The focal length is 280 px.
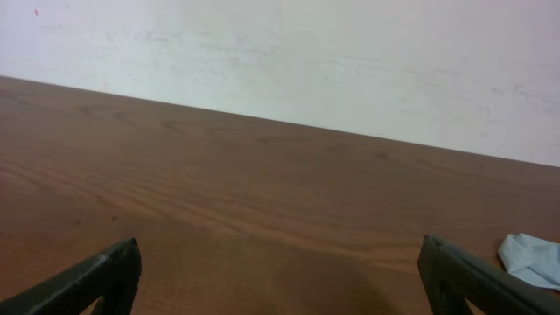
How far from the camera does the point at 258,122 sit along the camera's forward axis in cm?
60.1

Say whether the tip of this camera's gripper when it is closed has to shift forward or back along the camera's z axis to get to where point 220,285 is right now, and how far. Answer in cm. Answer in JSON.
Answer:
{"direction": "forward", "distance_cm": 17.6}

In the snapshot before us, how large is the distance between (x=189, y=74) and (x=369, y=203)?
1.498 ft

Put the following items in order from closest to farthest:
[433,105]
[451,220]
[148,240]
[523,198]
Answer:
[148,240], [451,220], [523,198], [433,105]

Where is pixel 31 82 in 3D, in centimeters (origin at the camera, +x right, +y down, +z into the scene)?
(-61.3, -18.3, 70.0)

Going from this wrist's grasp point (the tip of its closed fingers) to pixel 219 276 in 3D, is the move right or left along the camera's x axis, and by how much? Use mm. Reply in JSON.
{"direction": "left", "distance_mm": 57}

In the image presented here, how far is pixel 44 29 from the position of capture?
64.2 centimetres

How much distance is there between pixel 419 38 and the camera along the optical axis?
1.642ft

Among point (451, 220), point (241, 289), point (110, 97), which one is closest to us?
point (241, 289)

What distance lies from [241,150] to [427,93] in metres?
0.37

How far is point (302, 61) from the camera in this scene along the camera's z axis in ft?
1.82

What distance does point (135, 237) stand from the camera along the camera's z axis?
311 millimetres

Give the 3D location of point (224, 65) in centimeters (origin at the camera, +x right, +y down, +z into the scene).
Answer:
(-11.0, -18.9, 58.9)

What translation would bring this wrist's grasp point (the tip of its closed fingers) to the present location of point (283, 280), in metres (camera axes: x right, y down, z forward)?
(0.007, 0.089, 0.187)

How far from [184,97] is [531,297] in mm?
661

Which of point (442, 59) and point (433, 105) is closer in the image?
point (442, 59)

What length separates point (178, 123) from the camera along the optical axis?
0.56 metres

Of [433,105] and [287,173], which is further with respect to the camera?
[433,105]

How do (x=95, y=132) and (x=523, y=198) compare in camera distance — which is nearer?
(x=523, y=198)

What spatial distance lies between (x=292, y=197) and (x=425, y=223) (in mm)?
179

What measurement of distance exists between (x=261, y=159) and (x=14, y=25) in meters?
0.68

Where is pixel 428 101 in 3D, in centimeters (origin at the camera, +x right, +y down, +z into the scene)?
(29.1, -10.5, 54.5)

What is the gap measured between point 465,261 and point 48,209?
16.35 inches

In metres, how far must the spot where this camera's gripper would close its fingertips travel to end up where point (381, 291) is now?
0.23

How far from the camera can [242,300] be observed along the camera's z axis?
0.852 ft

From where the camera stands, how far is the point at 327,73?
0.56 meters

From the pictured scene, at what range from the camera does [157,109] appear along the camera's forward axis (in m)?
0.62
